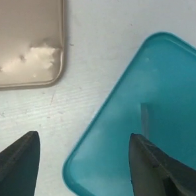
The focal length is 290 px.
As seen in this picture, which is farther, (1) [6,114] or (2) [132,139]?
(1) [6,114]

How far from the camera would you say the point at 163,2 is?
0.296 metres

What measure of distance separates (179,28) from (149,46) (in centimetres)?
3.6

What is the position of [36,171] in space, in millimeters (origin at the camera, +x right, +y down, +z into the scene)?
(-30, 35, 136)

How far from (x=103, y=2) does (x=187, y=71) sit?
111 millimetres

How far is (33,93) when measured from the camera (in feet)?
0.983

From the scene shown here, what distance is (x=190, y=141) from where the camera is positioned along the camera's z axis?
289mm

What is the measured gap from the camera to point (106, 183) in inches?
11.47

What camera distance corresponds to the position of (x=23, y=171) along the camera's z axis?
0.109 meters

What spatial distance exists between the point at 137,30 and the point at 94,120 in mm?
101

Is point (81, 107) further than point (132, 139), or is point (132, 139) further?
point (81, 107)

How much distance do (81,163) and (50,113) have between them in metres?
0.061

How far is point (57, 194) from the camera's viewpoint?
0.971 feet

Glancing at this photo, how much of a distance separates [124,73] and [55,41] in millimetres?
79

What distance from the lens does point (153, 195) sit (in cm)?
9.3

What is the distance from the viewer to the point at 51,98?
0.299 metres

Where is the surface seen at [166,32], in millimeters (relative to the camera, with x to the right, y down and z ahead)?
(67, -64, 287)

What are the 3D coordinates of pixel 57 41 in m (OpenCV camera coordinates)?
(-0.042, -0.059, 0.298)

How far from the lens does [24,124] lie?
0.982 feet

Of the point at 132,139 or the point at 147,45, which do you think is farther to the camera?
the point at 147,45

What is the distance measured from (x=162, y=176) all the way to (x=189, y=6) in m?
0.249
